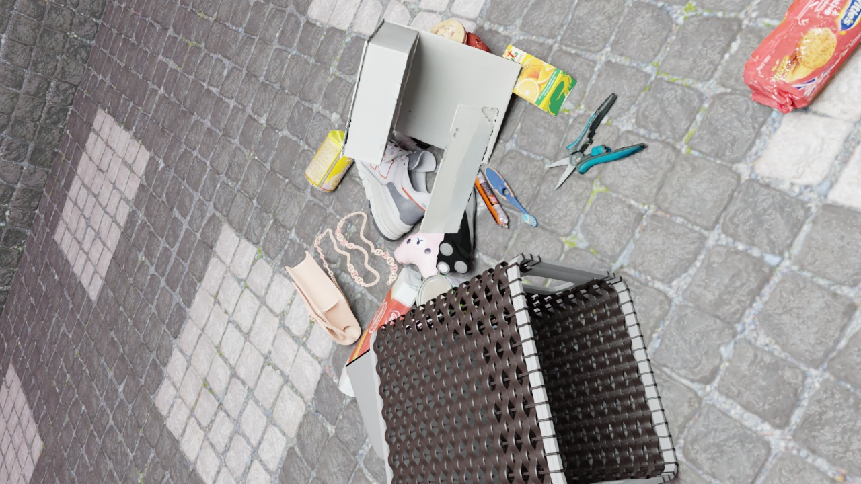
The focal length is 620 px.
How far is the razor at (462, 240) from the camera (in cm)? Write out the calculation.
Edges: (472, 187), (465, 272)
Real size parallel to the image plane ≈ 13.4 cm
Apparent size = √((472 - 465)² + (272 - 187)²) = 85 px
Depth = focal length × real size / apparent size = 620 × 13.4 / 85 = 97.7 cm
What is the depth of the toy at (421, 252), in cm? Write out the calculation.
Edges: (393, 252), (439, 252)
Real size parallel to the image plane ≈ 7.3 cm
Apparent size = 439 - 393 = 46 px
Depth = focal length × real size / apparent size = 620 × 7.3 / 46 = 98.4 cm
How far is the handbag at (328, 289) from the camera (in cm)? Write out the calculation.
Edges: (381, 248), (311, 319)
Real size parallel to the image plane ≈ 17.6 cm
Apparent size = √((381 - 311)² + (319 - 248)²) = 100 px
Depth = focal length × real size / apparent size = 620 × 17.6 / 100 = 109.1 cm
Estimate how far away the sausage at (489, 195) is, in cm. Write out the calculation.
Edges: (477, 174), (507, 228)
Real size parallel to the image plane ≈ 9.5 cm
Apparent size = √((507 - 477)² + (228 - 174)²) = 62 px
Depth = focal length × real size / apparent size = 620 × 9.5 / 62 = 95.0 cm
